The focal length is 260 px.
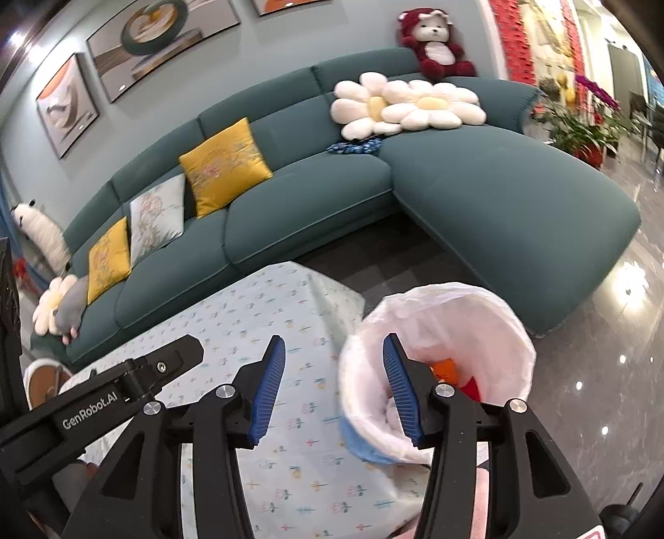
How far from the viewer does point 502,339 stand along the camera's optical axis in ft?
1.01

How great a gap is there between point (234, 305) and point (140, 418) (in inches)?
19.83

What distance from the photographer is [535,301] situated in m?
0.40

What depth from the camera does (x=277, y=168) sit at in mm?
1226

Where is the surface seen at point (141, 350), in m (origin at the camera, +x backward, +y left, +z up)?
(-0.538, 0.524, -0.196)

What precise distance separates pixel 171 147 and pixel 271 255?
100.5 centimetres

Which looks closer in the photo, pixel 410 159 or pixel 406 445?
pixel 406 445

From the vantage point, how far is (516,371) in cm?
26.4

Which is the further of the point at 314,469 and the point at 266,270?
the point at 266,270

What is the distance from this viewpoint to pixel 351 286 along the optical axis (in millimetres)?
1087

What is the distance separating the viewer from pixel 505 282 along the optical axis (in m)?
0.47

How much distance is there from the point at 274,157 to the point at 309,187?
0.45 m

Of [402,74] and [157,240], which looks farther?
[402,74]

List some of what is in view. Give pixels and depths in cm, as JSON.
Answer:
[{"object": "bin", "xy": [448, 307], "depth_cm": 36.8}]

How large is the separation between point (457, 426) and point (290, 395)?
0.33m

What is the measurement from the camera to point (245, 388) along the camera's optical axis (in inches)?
3.34

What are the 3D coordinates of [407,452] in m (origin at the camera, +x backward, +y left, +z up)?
(-0.227, -0.081, -0.189)

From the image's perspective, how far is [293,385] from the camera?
363mm
